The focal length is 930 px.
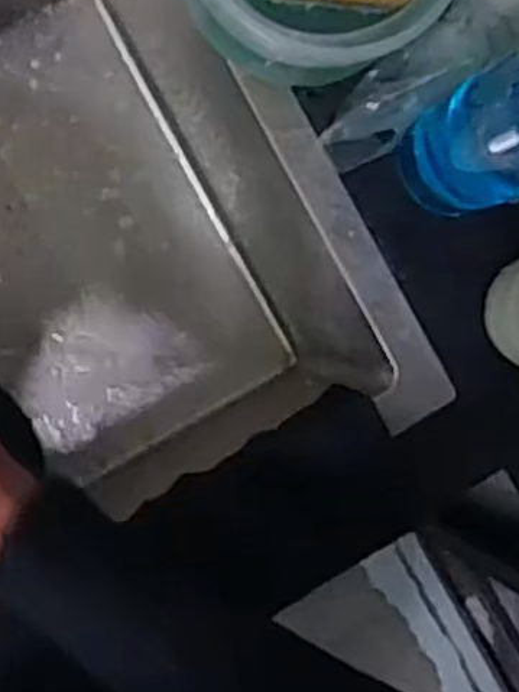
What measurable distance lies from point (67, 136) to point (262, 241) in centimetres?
16.6

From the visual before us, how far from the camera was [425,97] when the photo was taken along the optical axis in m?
0.502

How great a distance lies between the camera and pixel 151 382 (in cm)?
70.5

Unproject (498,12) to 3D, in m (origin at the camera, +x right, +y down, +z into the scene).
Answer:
(0.124, -0.173, 0.482)

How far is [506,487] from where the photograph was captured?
2.601 ft

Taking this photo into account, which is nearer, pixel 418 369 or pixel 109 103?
pixel 418 369

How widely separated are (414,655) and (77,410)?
0.981 m

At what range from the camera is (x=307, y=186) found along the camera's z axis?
1.683ft

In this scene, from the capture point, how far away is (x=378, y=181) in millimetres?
513

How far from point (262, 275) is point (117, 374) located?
0.132m

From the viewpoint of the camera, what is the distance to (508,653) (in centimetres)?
155.9

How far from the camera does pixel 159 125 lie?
68.4 centimetres

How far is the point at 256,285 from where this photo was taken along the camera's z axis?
0.702 meters

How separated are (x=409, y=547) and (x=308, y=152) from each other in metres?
1.095

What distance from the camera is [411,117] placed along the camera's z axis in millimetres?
503

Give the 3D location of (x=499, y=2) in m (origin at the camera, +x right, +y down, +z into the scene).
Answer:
(0.124, -0.178, 0.480)

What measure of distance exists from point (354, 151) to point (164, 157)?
22.3 centimetres

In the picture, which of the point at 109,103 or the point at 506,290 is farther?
the point at 109,103

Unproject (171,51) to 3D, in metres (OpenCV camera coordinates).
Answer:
(-0.061, -0.202, 0.629)

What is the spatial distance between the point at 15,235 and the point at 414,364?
12.96 inches
